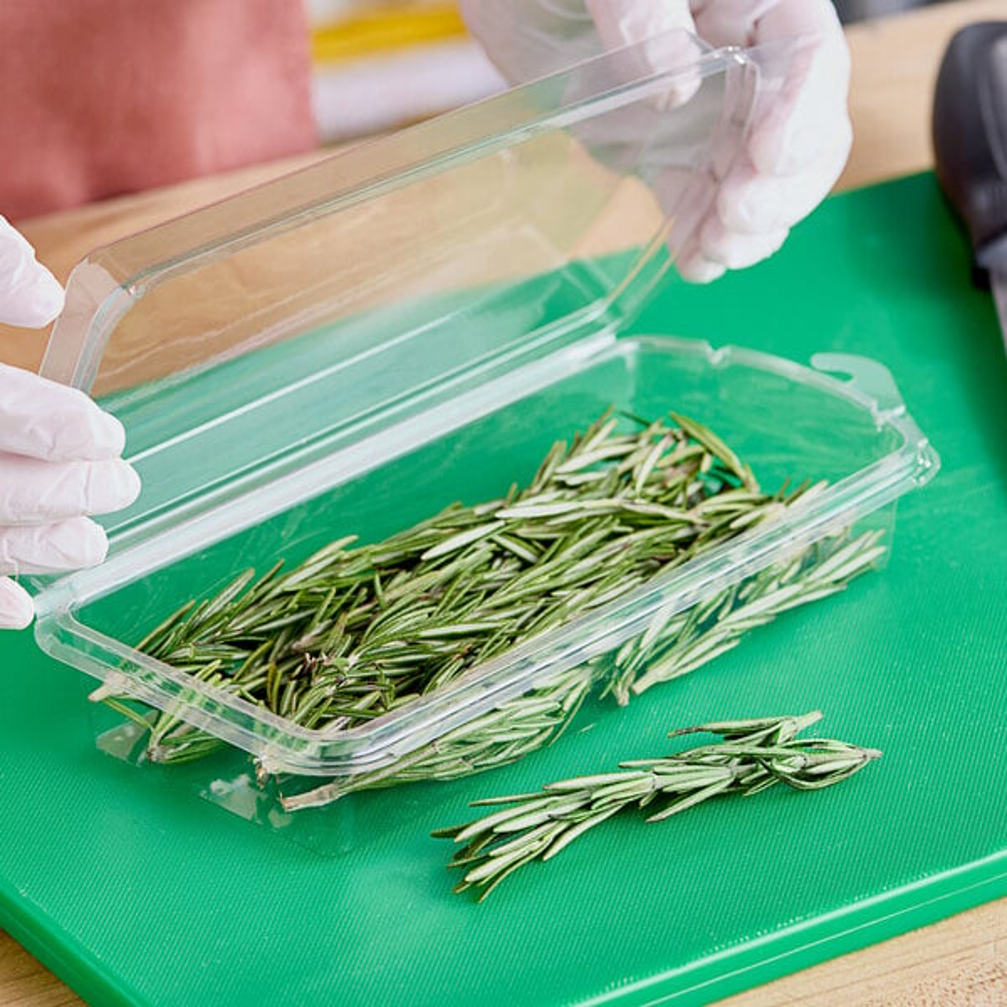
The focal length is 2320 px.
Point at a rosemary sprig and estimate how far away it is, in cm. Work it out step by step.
Location: (648, 786)
Endpoints: (453, 856), (880, 752)
Apparent span = √((880 − 453)² + (856 − 752)²) = 439 px
Real span ≈ 8.5 cm
Depth = focal length × real span ÷ apparent span = 2320 × 8.5 ÷ 439 = 44.9 cm
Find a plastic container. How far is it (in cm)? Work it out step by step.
Location: (445, 385)
Endpoints: (42, 579), (875, 365)
Apparent span = √((875 − 42)² + (579 − 365)²) = 860 px
Real span ≈ 19.2 cm
Depth = focal length × real span ÷ apparent span = 2320 × 19.2 ÷ 860 = 51.8 cm
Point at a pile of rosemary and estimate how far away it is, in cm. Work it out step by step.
Location: (497, 598)
Endpoints: (128, 712), (873, 537)
Apparent span = √((873 − 128)² + (712 − 537)²) = 765 px
Real span ≈ 15.9 cm
Depth = focal length × real span ÷ apparent span = 2320 × 15.9 ÷ 765 = 48.2 cm
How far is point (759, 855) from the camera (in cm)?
44.5
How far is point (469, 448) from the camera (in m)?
0.554
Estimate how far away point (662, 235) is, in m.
0.574
